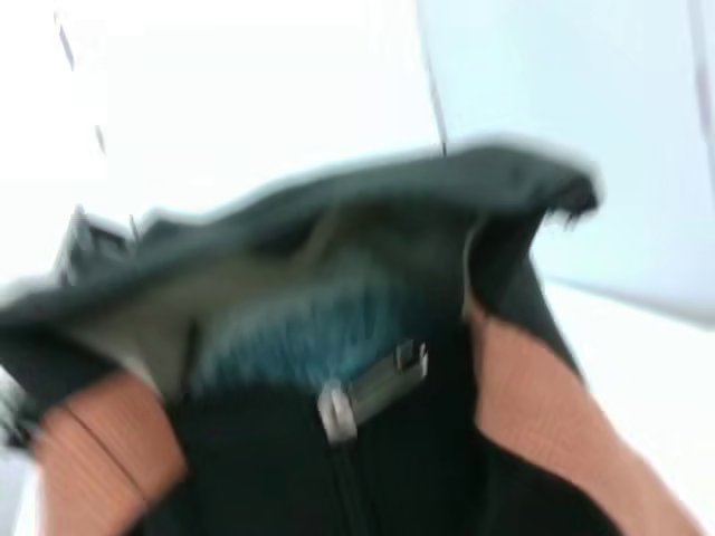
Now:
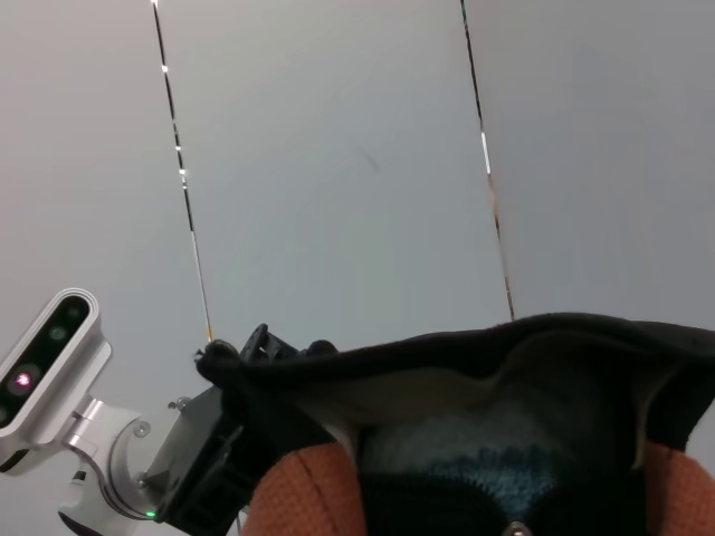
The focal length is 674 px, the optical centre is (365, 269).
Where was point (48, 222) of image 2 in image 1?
out of view
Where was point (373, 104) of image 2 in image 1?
out of view
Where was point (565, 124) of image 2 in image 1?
out of view
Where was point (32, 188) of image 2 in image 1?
out of view
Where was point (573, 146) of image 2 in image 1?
out of view
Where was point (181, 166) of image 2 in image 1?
out of view
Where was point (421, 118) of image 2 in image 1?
out of view
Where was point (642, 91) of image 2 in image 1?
out of view
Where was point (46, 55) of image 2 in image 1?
out of view
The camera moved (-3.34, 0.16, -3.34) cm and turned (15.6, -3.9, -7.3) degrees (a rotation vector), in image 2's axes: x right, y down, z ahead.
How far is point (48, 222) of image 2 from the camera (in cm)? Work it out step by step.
Same point in image 1: out of view, so can't triangulate
Depth ≈ 74.9 cm
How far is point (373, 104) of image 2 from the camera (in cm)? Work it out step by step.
Same point in image 1: out of view, so can't triangulate
Depth ≈ 87.4 cm
